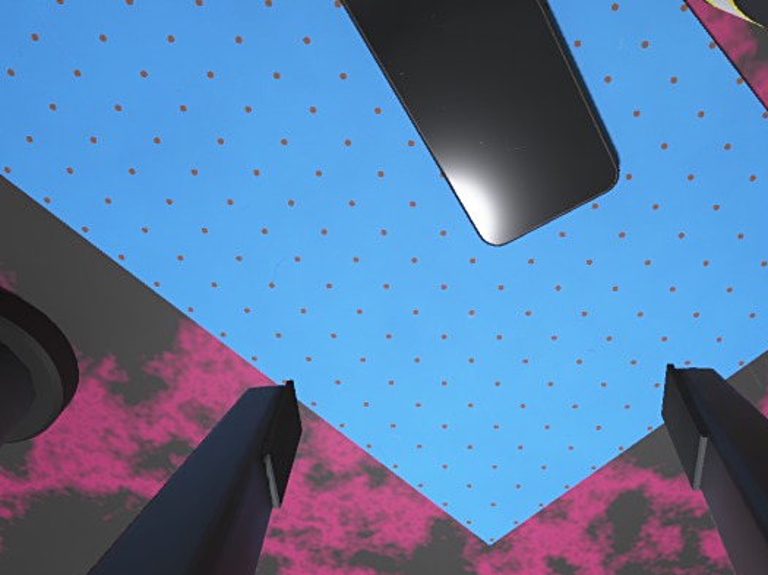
Must the jaws be moved left so they line up with the phone @ x=492, y=107? (Y/N)
N.

Give the sideways, vertical and forward/back distances from the fingertips to the point at x=451, y=449.
Using the gripper's own axes, the move from the fingertips to the point at x=451, y=449 is 6 millimeters left, 224 millimeters down and 278 millimeters forward.

From fingertips to the point at x=337, y=309, what's the distance?
The point at x=337, y=309 sits 314 millimeters from the gripper's fingertips.

Exercise: find the lateral displacement from the fingertips to the point at x=316, y=247.
To be in line with the point at x=316, y=247, the fingertips should slide 74 millimeters left.

